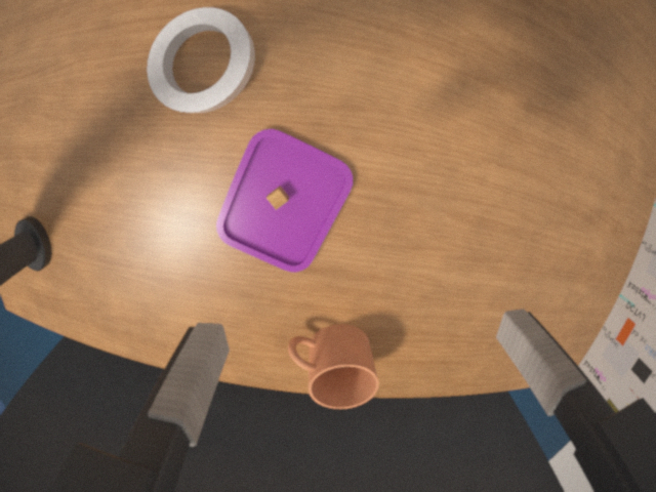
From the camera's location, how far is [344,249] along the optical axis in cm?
34.8

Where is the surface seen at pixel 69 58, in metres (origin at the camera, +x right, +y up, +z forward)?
(-0.338, 0.244, 0.227)

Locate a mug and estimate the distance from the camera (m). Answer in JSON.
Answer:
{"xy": [335, 354], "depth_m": 0.336}

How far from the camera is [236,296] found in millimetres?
367

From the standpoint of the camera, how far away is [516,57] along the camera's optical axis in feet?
0.86

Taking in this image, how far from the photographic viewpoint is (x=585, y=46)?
244 millimetres

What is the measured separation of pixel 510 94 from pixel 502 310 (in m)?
0.31

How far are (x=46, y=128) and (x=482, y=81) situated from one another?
22.43 inches

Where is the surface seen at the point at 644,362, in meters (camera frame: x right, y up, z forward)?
(0.630, -0.232, 0.315)

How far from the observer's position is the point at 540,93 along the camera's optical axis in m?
0.28

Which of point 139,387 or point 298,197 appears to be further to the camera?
point 139,387

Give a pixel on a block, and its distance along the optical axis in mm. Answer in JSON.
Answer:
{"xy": [278, 197], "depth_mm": 300}

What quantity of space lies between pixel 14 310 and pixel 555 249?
3.355ft

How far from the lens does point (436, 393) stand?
464 mm

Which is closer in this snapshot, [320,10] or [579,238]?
[320,10]

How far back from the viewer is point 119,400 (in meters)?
0.50

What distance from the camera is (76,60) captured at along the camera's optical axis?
0.23m

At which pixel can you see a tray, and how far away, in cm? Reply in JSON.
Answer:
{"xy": [295, 220], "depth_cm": 32.9}

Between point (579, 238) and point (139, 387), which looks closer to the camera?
point (579, 238)

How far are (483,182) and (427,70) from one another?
14.9 cm
